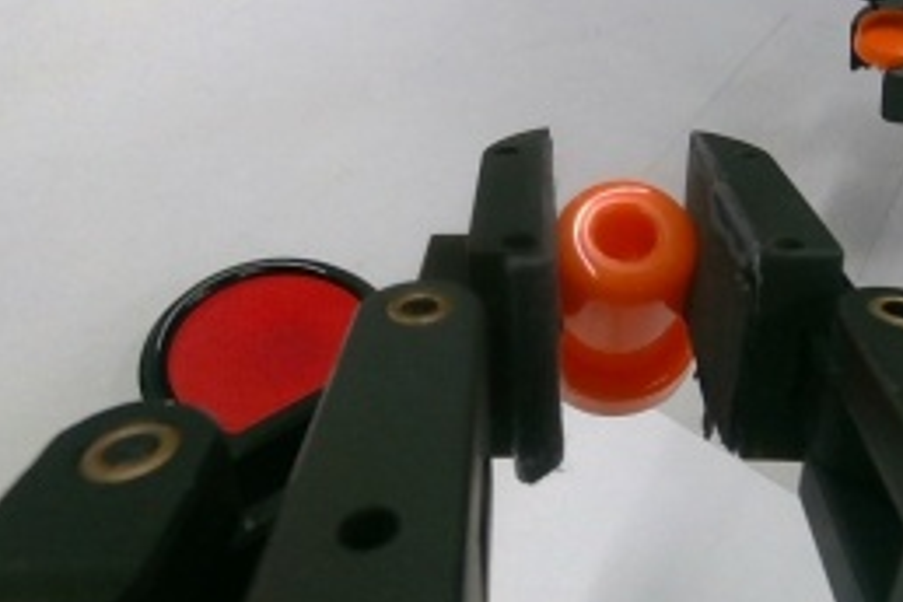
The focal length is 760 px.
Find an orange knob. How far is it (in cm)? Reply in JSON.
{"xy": [624, 232], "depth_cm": 10.3}
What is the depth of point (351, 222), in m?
0.263
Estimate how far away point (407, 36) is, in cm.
34.9
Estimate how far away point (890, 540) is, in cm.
7.1
